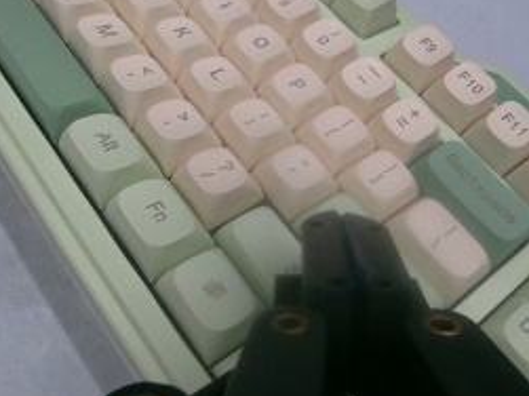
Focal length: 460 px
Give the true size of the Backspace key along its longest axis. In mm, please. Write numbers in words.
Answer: Thirty-five millimetres
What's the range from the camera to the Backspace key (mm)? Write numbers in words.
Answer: One hundred twenty-five millimetres
